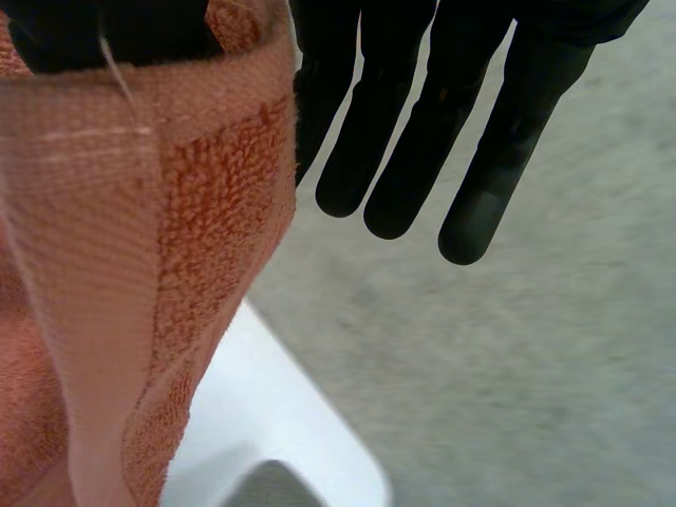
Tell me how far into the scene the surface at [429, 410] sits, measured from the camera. 0.646 m
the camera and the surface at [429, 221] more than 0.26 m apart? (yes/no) Yes
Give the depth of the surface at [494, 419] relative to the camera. 0.623 m
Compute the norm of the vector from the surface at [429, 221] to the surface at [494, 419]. 0.315 m
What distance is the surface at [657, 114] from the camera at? 0.532 m
